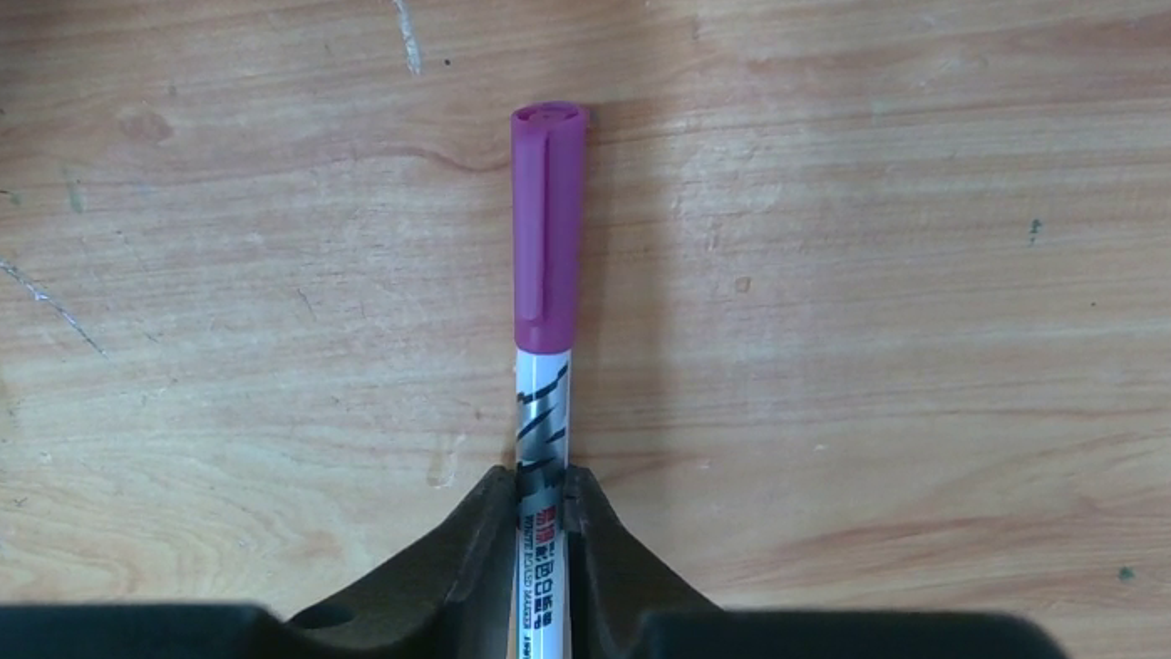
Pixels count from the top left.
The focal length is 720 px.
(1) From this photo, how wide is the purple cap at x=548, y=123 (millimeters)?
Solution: ~11 mm
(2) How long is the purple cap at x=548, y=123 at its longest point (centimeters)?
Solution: ~4.2 cm
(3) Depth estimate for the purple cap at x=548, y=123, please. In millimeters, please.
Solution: ~115 mm
